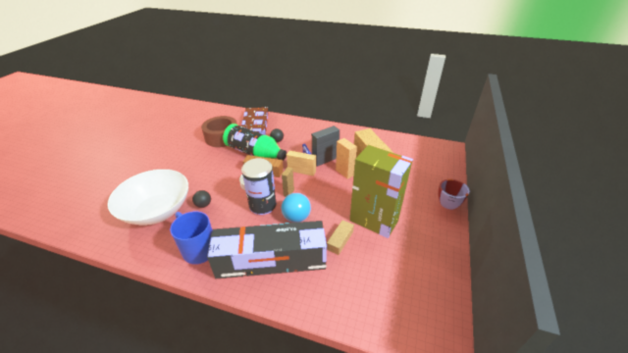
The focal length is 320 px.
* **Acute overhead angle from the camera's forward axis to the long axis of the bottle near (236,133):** 57°
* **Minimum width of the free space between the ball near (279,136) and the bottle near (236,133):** 0.030 m
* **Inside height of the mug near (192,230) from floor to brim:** 0.075 m
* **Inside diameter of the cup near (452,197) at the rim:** 0.058 m
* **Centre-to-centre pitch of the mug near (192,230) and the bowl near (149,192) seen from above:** 0.182 m
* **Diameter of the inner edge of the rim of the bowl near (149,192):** 0.168 m
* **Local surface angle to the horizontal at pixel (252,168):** 0°
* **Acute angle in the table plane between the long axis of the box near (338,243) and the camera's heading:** 30°
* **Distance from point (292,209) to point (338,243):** 0.121 m
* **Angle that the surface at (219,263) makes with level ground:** 90°
